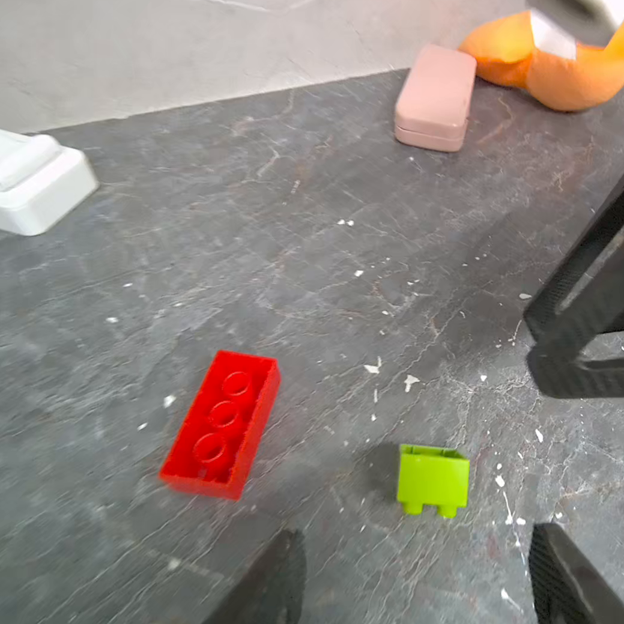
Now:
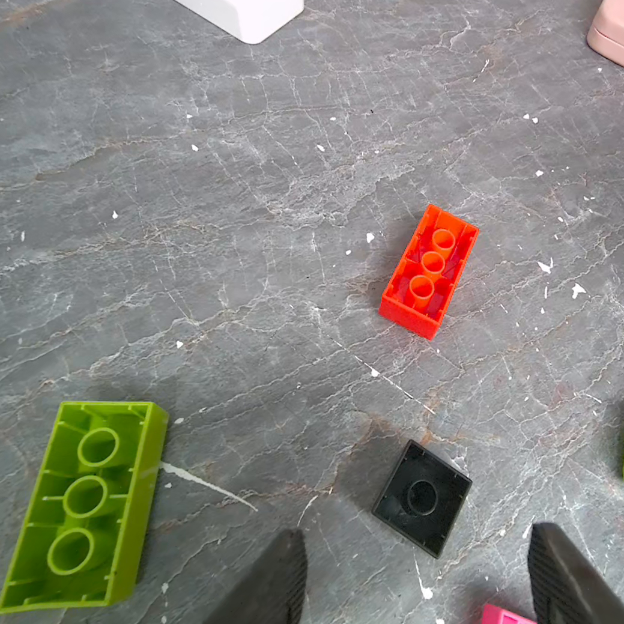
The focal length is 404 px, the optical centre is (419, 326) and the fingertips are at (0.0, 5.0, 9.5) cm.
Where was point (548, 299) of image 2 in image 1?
[379, 402]
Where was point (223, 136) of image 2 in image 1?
out of view
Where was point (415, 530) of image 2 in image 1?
out of view
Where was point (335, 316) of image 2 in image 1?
[124, 509]
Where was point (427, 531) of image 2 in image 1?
out of view
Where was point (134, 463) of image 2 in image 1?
out of view
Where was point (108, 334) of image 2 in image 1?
out of view
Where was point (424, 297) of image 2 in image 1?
[213, 458]
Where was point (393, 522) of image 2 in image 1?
out of view
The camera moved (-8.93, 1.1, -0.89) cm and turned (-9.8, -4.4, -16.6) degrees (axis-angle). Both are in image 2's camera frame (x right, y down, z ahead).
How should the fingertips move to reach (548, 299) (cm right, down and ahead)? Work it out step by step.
Same point in image 1: (379, 402)
Lens distortion: small
Without the rotation = (379, 402) rotated by (9.8, 4.4, 16.6) degrees = (400, 323)
Parallax in x = 400 − 548 = -148 px
Pixels from centre = 400 − 419 = -19 px
Depth = (focal length × move right − pixels from centre × move ahead) / parallax = (404 × (-8.93) − (-19) × (-0.89)) / (-148) = (-3607.72 − 16.91) / (-148) = -3624.63 / (-148) = 24.5 cm
Right of the camera ≈ 7.9 cm
Down from the camera ≈ -1.5 cm
Offset = (right, down, depth) − fingertips = (7.9, -1.5, 24.5) − (0.0, 5.0, 9.5) = (7.9, -6.5, 15.0) cm
Between the fingers? no
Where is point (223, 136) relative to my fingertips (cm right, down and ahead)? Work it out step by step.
Same point in image 1: out of view, so can't triangulate
Depth by eye ≈ 24.6 cm
Right of the camera ≈ -12.0 cm
Down from the camera ≈ -10.8 cm
Offset = (right, down, depth) − fingertips = (-12.0, -10.8, 24.6) − (0.0, 5.0, 9.5) = (-12.0, -15.8, 15.1) cm
Between the fingers? no
